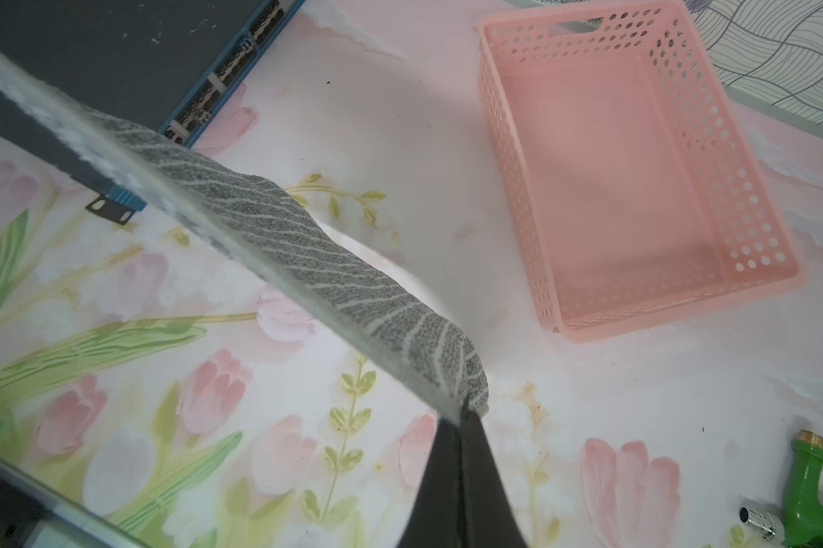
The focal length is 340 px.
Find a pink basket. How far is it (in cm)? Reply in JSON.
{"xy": [653, 234], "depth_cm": 41.7}
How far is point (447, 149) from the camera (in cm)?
44.1
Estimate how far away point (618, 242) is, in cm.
41.1
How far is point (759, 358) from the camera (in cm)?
39.1
